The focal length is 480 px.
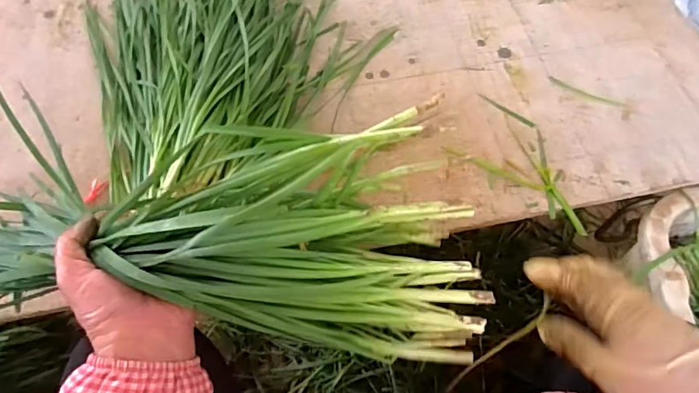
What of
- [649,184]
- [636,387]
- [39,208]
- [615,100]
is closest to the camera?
[636,387]

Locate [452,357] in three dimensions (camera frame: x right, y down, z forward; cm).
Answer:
(6.6, 10.4, 31.4)

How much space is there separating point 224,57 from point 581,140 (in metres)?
0.42

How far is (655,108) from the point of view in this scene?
56.7 cm

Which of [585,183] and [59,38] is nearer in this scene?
[585,183]

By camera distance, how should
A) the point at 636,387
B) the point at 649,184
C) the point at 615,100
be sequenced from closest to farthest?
the point at 636,387 < the point at 649,184 < the point at 615,100

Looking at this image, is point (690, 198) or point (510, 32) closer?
point (690, 198)

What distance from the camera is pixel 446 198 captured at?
20.80 inches

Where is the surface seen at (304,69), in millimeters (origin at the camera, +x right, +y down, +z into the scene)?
(-56, -161, 598)

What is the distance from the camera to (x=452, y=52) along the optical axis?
612 mm

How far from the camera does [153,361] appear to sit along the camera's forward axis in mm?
299

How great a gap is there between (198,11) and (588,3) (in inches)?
20.05

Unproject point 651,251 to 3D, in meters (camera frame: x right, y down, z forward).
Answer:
(0.320, 0.058, 0.511)

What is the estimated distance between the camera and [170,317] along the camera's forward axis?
0.31 metres

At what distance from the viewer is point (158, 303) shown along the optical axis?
31.5 centimetres

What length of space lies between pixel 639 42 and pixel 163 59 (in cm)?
58.2

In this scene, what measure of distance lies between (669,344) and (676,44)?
0.47m

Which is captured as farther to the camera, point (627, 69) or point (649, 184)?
point (627, 69)

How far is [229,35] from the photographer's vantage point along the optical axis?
21.68 inches

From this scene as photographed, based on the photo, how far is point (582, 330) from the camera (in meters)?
0.33

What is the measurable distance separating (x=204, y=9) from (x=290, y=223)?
1.335 ft

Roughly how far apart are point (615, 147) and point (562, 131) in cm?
5.9

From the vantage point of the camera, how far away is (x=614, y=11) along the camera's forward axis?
0.63 metres
